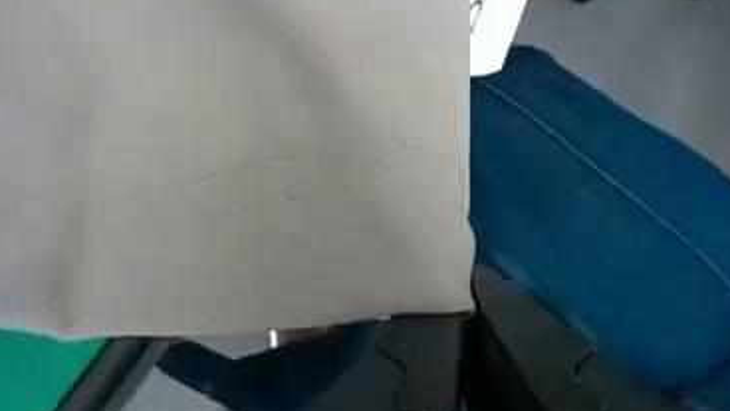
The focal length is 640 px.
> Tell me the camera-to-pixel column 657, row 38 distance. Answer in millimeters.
1543
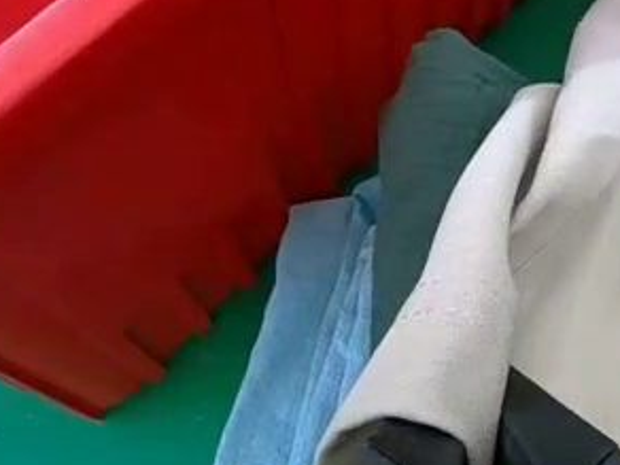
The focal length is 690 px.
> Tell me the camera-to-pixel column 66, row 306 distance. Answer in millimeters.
248
